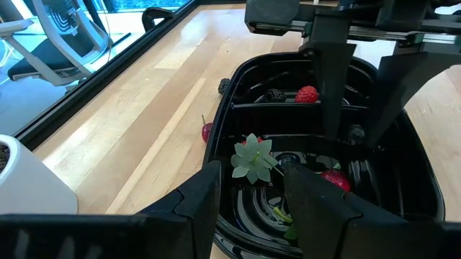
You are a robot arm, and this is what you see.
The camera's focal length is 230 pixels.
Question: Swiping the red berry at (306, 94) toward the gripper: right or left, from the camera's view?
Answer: left

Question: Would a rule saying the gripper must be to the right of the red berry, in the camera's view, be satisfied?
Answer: no

